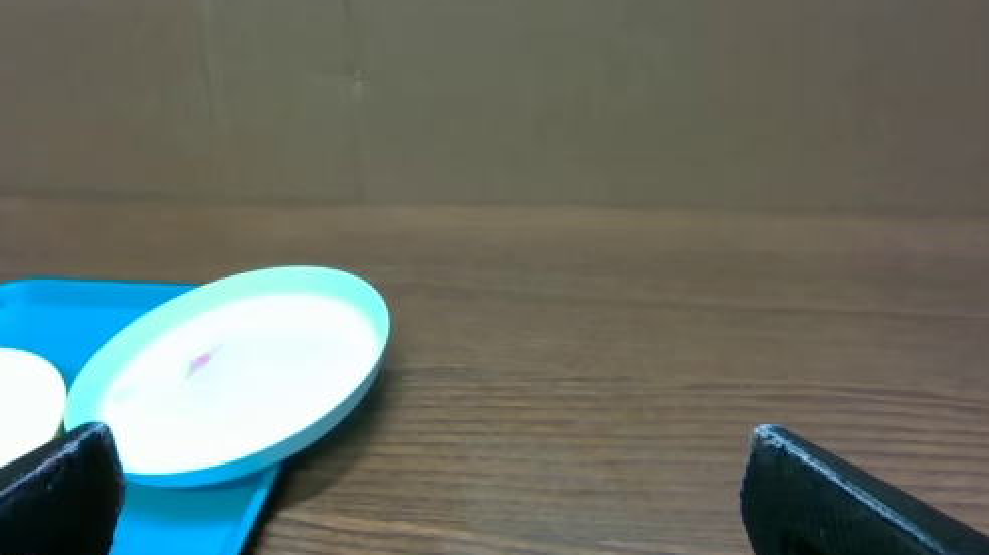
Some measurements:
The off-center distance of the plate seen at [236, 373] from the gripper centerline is 120 millimetres left.
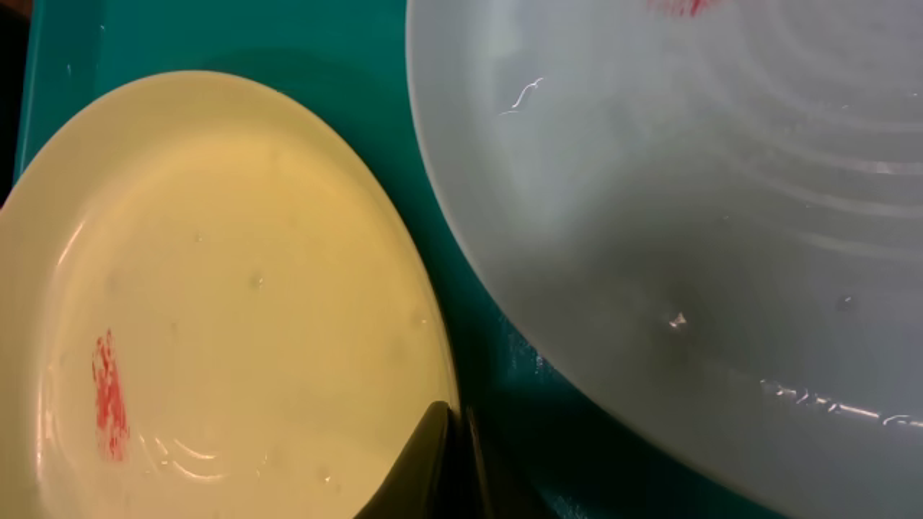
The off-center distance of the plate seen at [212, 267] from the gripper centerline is 72 millimetres left.
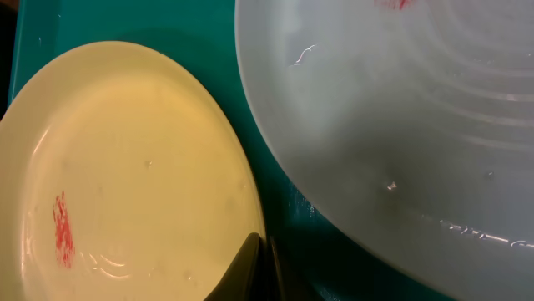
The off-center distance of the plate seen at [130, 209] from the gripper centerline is 67 millimetres left.
